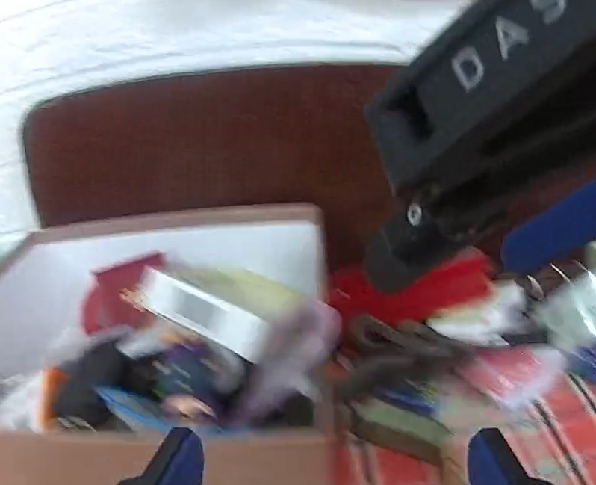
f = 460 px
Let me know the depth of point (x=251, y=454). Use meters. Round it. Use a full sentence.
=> From the lens, point (x=251, y=454) is about 0.17 m away.
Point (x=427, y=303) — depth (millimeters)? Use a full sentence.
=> From where the picture was taken, point (x=427, y=303) is about 338 mm away.
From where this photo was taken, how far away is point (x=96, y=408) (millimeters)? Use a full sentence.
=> The depth of point (x=96, y=408) is 214 mm.
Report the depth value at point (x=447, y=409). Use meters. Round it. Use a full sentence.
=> Point (x=447, y=409) sits 0.32 m from the camera.
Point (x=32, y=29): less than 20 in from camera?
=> Yes.
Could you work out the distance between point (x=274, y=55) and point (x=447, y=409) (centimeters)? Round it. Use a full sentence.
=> The segment joining point (x=274, y=55) and point (x=447, y=409) has a length of 32 cm.
